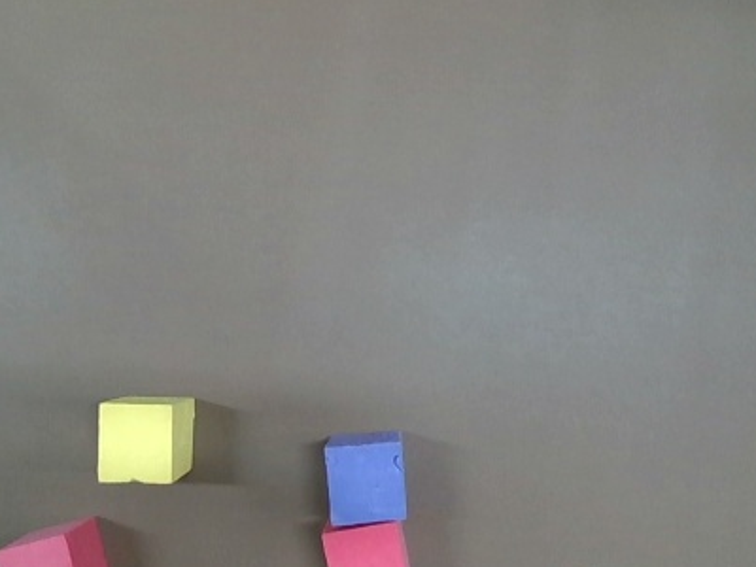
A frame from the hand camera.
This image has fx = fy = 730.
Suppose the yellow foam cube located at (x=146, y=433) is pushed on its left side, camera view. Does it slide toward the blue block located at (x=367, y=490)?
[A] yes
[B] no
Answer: [A] yes
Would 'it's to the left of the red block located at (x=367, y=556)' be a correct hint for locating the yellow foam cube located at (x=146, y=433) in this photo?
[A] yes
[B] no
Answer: [A] yes
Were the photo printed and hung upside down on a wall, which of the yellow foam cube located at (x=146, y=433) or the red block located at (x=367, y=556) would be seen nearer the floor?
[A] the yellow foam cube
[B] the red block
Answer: [A] the yellow foam cube
